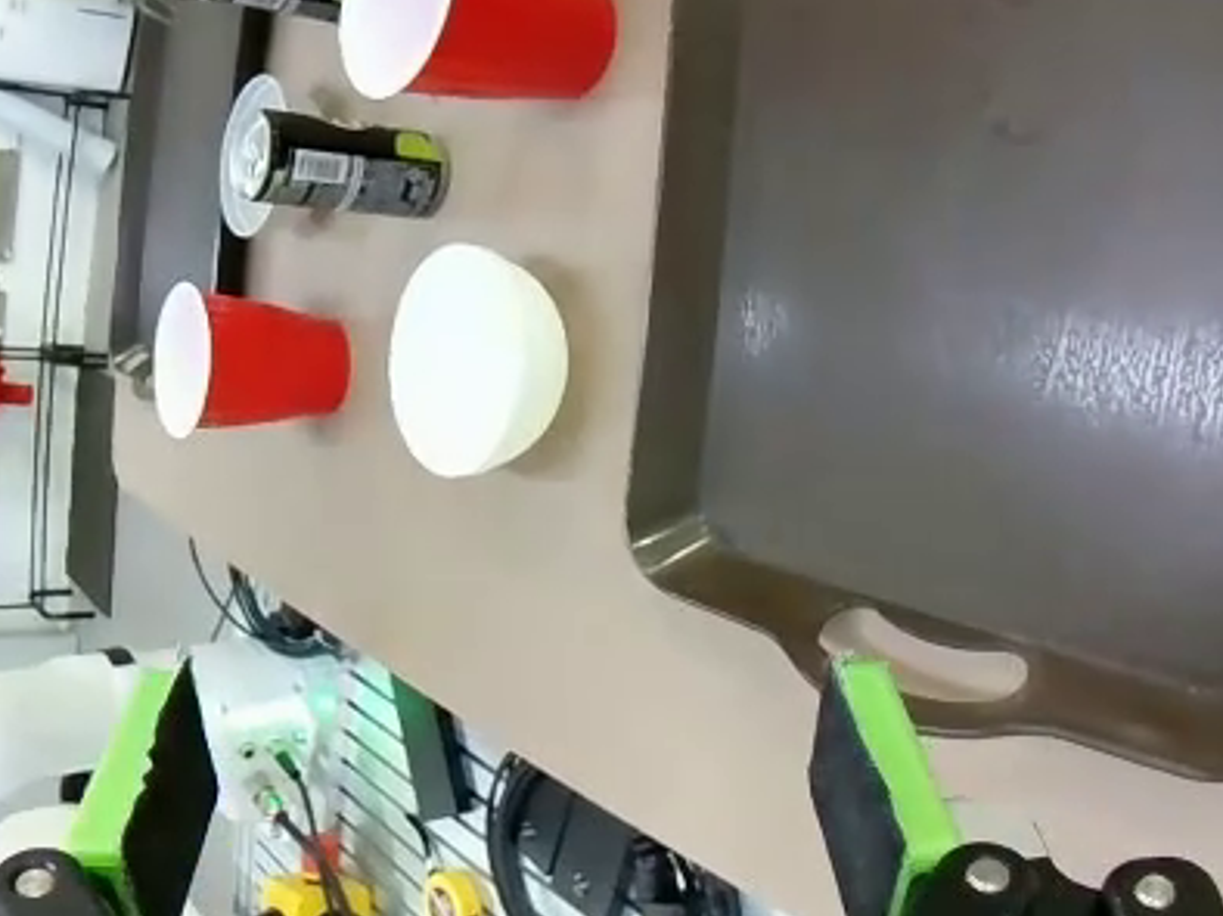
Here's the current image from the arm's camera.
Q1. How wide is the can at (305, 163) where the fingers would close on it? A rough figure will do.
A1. 46 mm

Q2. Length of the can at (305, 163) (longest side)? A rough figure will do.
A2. 118 mm

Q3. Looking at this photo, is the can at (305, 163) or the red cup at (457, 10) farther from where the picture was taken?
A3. the can

